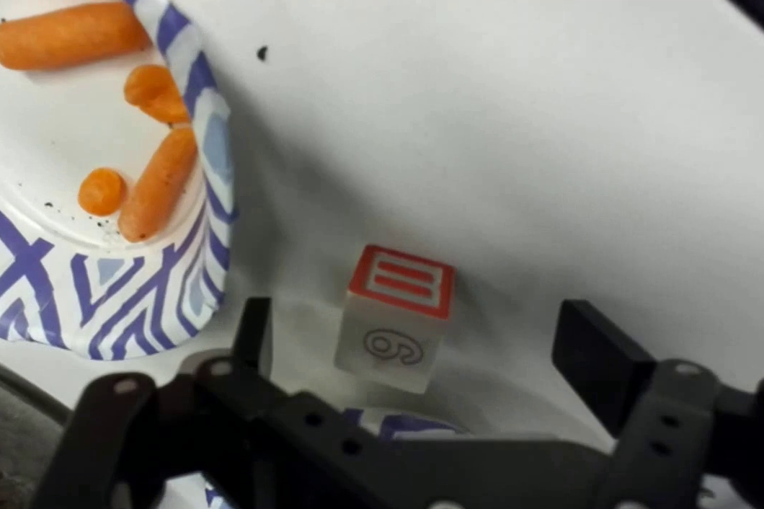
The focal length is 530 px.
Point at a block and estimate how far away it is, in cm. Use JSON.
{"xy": [400, 290], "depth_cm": 15.4}
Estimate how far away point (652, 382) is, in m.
0.11
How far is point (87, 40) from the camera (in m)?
0.15
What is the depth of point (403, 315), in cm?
14.8
